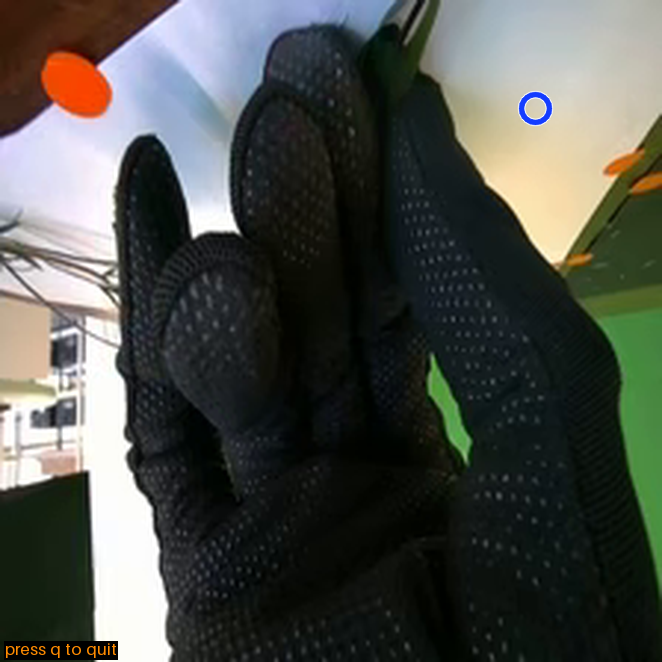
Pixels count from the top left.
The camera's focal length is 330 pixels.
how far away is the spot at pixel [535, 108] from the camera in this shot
12.1 cm.
